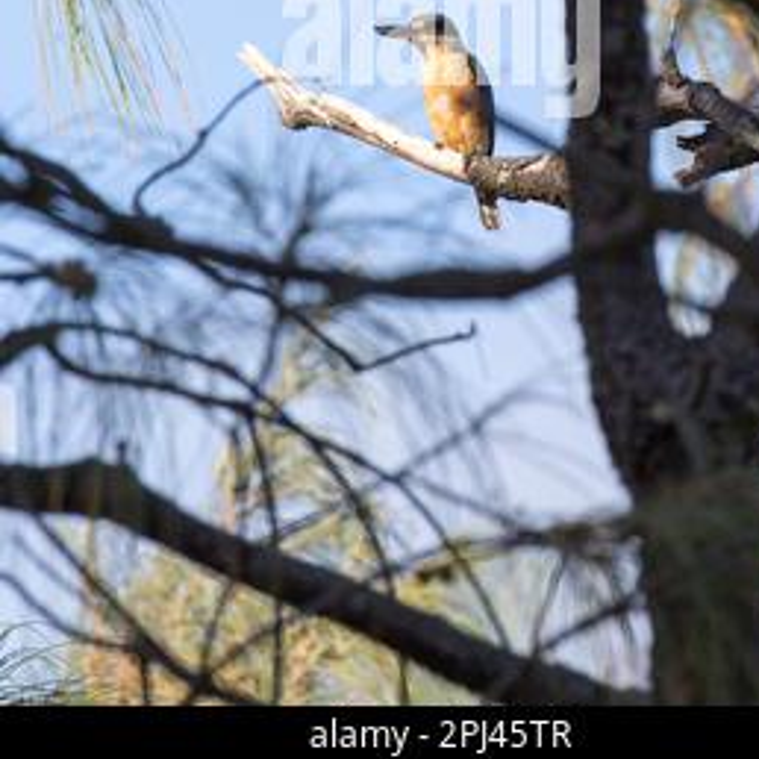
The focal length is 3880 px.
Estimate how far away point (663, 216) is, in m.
1.66
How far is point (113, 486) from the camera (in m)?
1.72
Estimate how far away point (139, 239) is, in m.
1.70
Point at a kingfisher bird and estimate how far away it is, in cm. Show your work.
Location: (454, 95)
Edge pixels: (425, 13), (498, 225)
Size in pixels = √((498 - 425)² + (225 - 13)²) = 224 px
True size ≈ 19.0 cm
Depth = focal length · true size / size in pixels = 3880 · 19.0 / 224 = 329.1 cm
